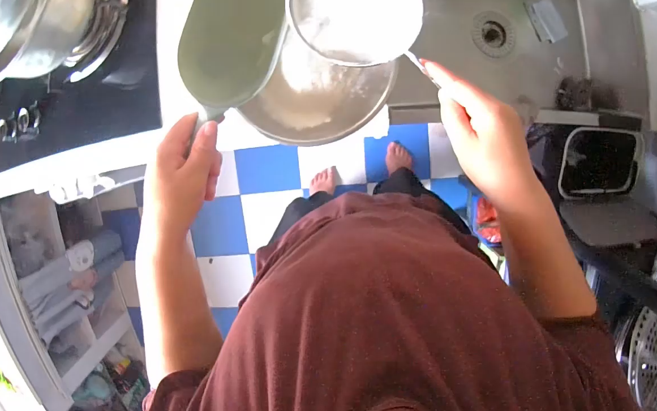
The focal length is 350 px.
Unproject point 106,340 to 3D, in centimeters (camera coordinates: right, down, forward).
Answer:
(-102.8, 60.2, 127.7)

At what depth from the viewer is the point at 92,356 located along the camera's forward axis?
3.757 ft

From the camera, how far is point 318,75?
45.4 centimetres

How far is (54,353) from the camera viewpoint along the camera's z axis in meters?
0.851

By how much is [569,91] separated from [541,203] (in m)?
0.601

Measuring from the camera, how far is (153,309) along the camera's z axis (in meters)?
0.309

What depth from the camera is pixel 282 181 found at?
1.281 meters

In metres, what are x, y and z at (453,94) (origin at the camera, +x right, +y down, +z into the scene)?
(0.112, -0.101, 0.289)

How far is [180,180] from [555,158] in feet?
2.206

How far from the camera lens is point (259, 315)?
0.778ft

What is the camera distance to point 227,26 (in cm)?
29.8

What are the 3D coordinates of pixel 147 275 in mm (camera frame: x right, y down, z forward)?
(-177, 66, 303)

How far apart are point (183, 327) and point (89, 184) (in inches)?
18.71

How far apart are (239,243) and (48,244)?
796mm

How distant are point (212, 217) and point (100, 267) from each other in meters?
0.580

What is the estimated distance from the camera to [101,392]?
3.627 feet

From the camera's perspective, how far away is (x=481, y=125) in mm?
272
